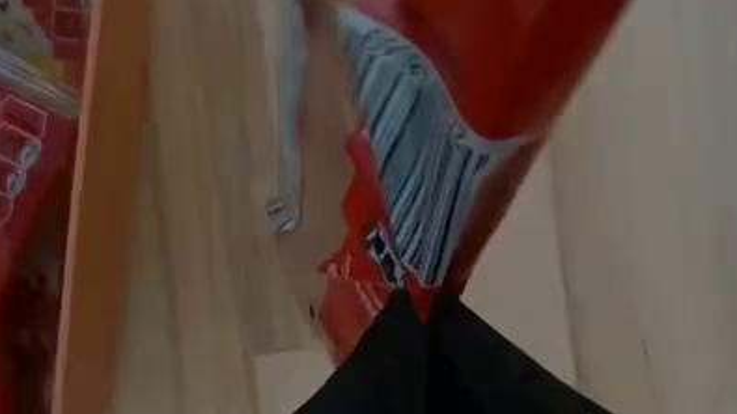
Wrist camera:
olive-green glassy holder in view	No.
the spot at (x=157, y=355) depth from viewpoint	24 centimeters.
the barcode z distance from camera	10 centimeters.
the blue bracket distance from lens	Not visible.
